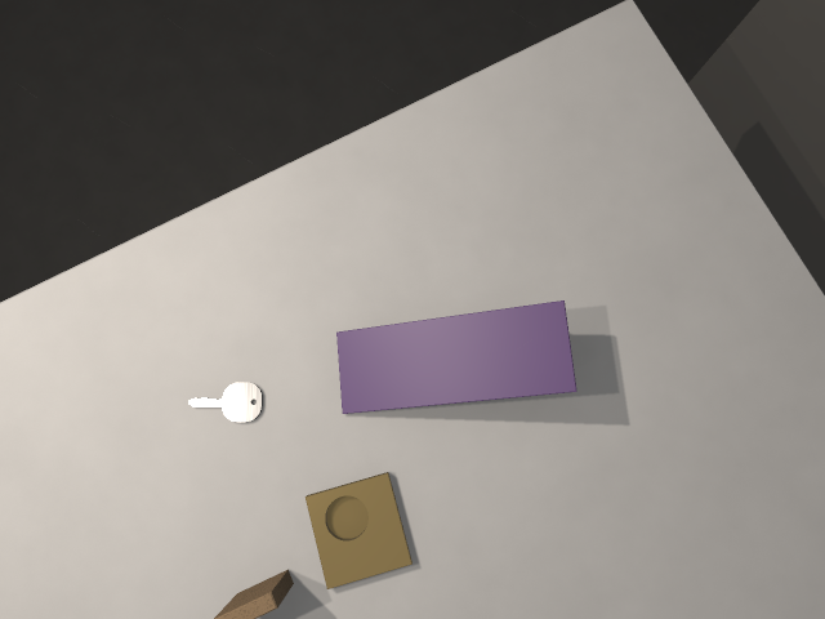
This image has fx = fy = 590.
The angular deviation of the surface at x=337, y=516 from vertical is 90 deg.
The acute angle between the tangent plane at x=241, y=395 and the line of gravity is 90 deg.
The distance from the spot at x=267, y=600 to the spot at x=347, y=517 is 2.9 in.
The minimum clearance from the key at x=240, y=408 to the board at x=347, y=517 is 2.5 in.
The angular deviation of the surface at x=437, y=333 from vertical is 72 deg.
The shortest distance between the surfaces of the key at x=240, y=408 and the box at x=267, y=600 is 4.0 in.
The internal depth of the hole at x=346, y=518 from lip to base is 0.3 in.
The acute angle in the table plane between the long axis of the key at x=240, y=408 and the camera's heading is 87 deg.
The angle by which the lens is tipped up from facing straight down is 10 deg.
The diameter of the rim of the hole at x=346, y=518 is 1.1 in.
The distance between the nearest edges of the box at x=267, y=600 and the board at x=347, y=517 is 0.9 in.
